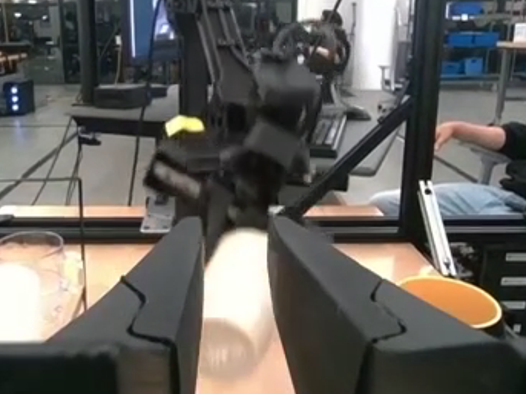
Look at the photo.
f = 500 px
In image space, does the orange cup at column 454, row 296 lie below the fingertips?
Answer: yes
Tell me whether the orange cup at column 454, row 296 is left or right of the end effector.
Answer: right
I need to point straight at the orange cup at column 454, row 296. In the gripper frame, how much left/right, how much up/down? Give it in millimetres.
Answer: 233 right; 222 down
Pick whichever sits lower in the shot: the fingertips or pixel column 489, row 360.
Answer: pixel column 489, row 360
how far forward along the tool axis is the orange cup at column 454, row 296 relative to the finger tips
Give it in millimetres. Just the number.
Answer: 289
